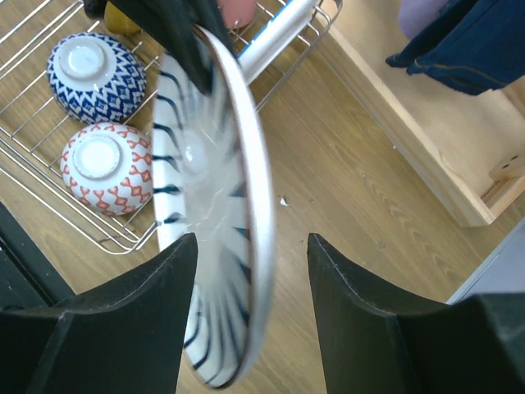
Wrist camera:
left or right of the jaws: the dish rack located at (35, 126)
left
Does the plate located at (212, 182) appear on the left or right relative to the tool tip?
left
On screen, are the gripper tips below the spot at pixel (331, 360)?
no
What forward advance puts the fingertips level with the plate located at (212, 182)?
5.5 cm
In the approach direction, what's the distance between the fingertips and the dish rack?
26.7 cm
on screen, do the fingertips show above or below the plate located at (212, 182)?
below
